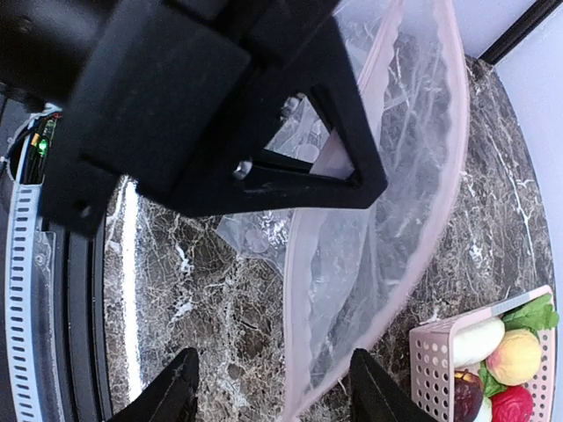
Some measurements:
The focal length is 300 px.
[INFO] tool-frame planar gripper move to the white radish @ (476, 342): right by 0.224 meters, down by 0.156 meters
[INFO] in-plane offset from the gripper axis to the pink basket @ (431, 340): right by 0.158 meters, down by 0.140 meters
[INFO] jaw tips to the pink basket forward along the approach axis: 0.114 meters
